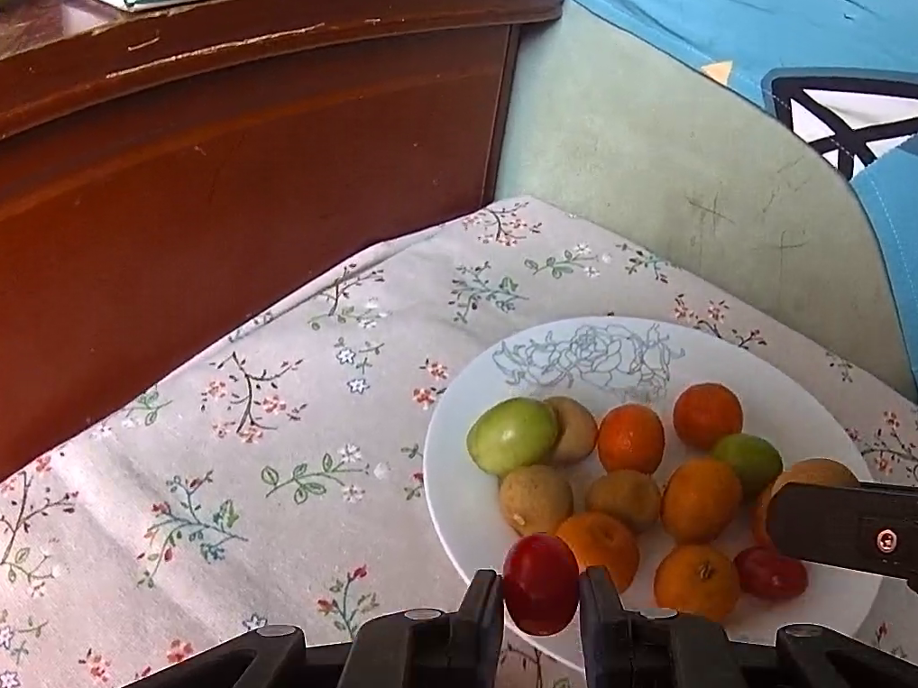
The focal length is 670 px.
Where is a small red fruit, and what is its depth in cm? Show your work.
Location: (540, 582)
Opposite edges: (540, 534), (540, 636)
Size in pixels = 636 - 534 = 102 px
Actual size ~ 2.3 cm
Depth = focal length * actual size / size in pixels = 670 * 2.3 / 102 = 15.1 cm
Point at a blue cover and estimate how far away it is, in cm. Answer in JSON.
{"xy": [863, 98], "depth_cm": 29.2}
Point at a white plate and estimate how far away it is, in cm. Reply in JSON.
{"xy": [457, 486], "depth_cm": 25.8}
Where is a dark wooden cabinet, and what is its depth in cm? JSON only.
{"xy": [142, 179], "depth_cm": 22.8}
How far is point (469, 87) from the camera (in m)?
0.366
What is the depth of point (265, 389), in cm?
29.1
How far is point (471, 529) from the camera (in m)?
0.245
